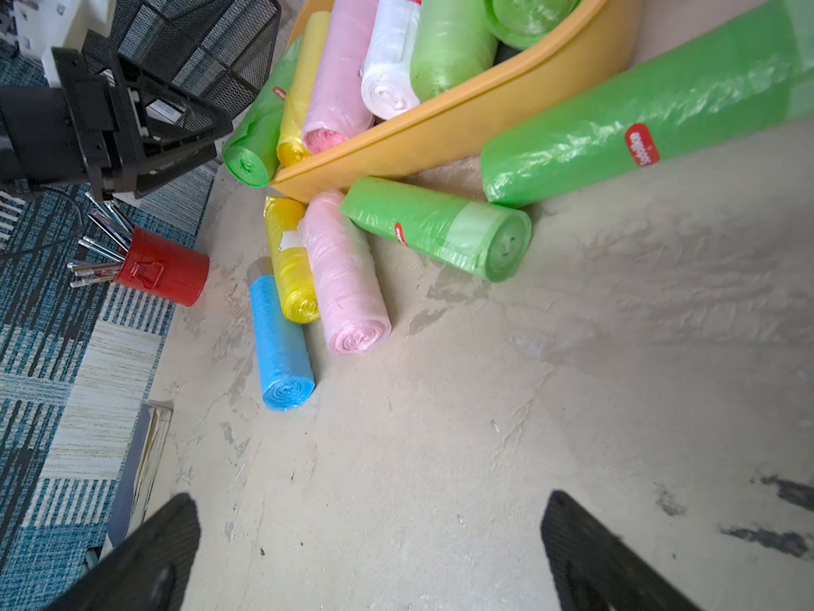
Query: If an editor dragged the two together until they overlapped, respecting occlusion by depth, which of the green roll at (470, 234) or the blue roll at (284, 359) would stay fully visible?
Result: The green roll
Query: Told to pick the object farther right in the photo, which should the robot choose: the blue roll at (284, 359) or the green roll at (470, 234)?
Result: The green roll
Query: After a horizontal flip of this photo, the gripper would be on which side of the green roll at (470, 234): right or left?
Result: Right
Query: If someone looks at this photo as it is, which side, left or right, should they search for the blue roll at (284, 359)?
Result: Left
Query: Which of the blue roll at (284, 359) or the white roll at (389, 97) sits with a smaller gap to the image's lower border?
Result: The blue roll
